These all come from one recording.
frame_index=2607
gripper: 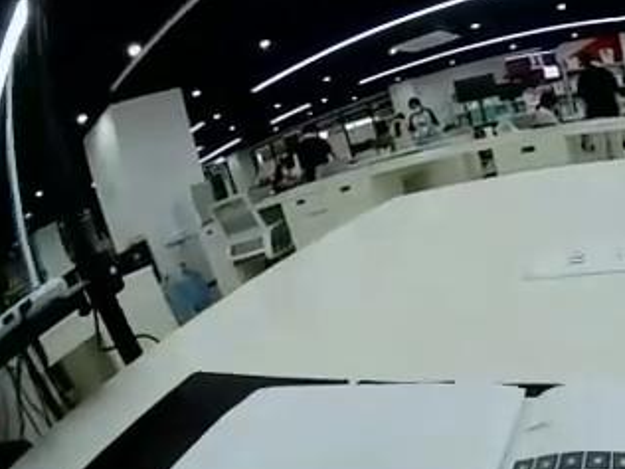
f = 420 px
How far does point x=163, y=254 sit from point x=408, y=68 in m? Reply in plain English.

Roughly 4.03 m in a straight line.

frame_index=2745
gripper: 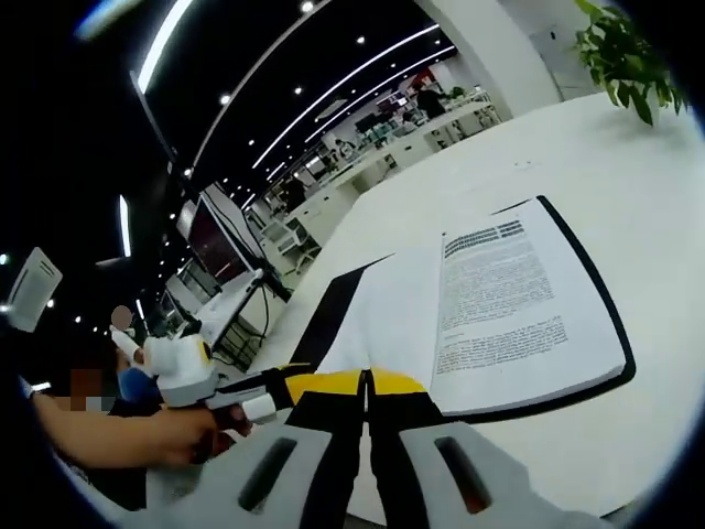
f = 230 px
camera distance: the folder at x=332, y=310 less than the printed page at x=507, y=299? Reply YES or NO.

NO.

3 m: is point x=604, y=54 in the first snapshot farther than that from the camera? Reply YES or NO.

YES.

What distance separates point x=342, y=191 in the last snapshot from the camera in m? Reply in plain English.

It's roughly 2.68 m from the lens.

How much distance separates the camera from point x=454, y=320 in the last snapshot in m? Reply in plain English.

That's 0.24 m.

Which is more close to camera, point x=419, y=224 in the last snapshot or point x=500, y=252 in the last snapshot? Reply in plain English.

Point x=500, y=252 in the last snapshot, I think.

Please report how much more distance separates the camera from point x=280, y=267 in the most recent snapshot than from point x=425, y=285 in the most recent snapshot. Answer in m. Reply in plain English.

3.23 m more distance.

